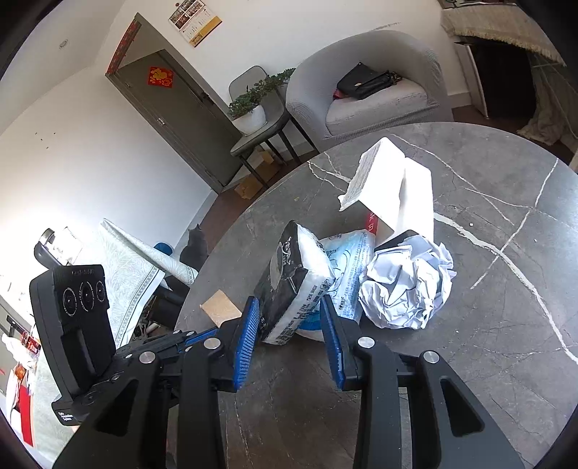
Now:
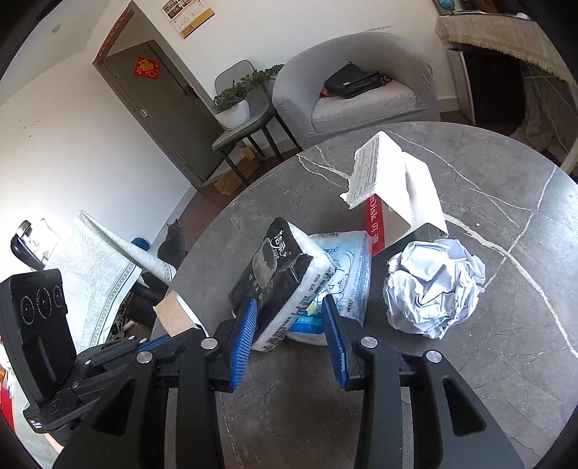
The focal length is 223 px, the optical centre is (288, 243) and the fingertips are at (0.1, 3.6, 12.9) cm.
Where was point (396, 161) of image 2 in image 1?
[394, 167]
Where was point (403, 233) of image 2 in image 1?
[386, 238]
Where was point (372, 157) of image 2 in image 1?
[370, 163]
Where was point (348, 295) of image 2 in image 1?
[342, 293]
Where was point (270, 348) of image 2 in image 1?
[281, 343]
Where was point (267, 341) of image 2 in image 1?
[277, 338]
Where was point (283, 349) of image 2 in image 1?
[290, 344]
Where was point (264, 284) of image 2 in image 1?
[275, 288]
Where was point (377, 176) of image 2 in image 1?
[365, 184]
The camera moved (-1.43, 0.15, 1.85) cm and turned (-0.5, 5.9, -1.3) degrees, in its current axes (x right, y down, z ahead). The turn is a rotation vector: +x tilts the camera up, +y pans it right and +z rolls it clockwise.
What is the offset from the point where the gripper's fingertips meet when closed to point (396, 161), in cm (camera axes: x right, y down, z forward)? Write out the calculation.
Same point in image 1: (394, 167)
Lens distortion: too large to triangulate
Depth by eye ~ 12.6 cm
Right of the camera ~ 7.1 cm
Down from the camera ~ -5.4 cm
Offset = (right, down, depth) - fingertips = (7.1, -5.4, 12.6) - (0.1, 3.6, 12.9) = (7.0, -9.0, -0.3) cm
Between the fingers? no
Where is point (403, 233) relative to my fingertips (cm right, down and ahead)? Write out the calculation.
Same point in image 1: (386, 238)
Lens distortion: too large to triangulate
Depth by eye ~ 11.6 cm
Right of the camera ~ 6.7 cm
Down from the camera ~ -0.6 cm
Offset = (right, down, depth) - fingertips = (6.7, -0.6, 11.6) - (0.1, 3.6, 12.9) = (6.6, -4.2, -1.3) cm
Between the fingers? no
